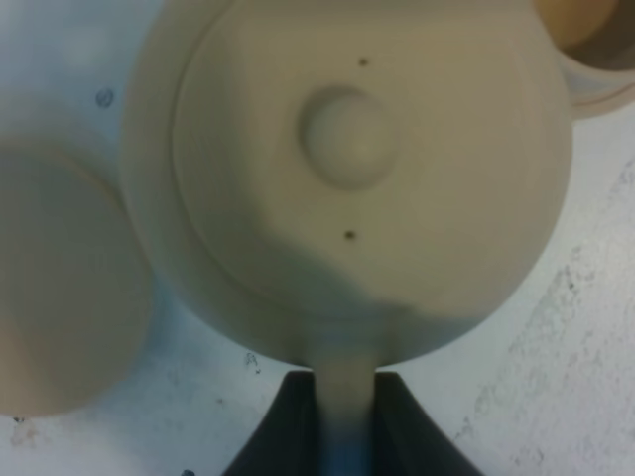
camera-to-saucer seen at (60, 288) distance	23.4cm
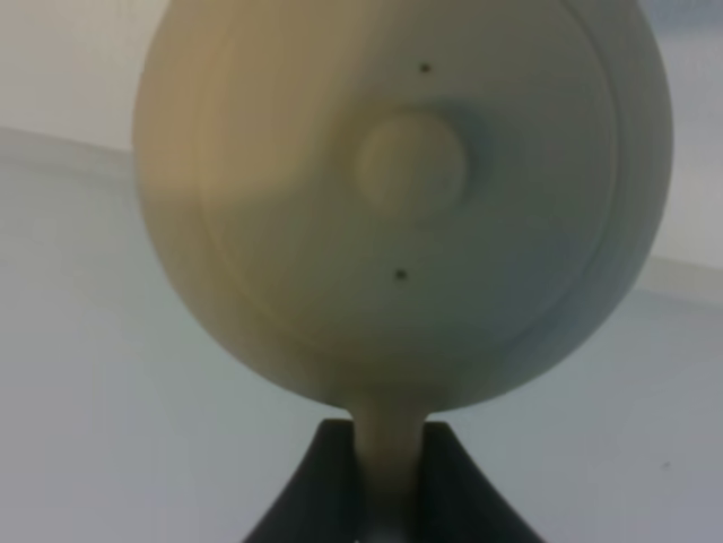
camera-to-spot at pixel (154, 489) distance	44.6cm
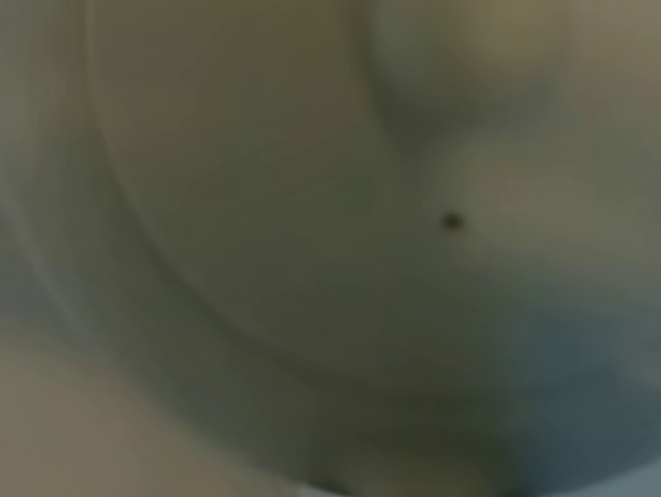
camera-to-spot at pixel (77, 413) distance	26.0cm
